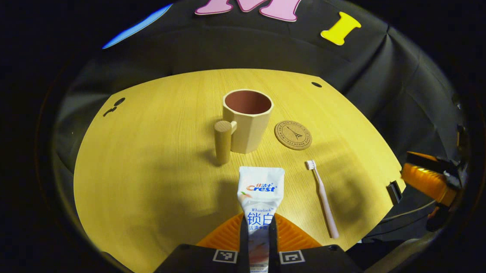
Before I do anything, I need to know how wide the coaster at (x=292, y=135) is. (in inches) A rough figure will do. 4 inches.
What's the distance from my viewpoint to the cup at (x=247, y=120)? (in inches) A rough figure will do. 7 inches.
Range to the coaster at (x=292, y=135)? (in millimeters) 297 millimeters.
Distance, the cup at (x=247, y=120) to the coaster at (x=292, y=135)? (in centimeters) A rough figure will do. 16 centimeters.
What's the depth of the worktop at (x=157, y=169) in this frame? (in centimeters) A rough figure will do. 20 centimeters.
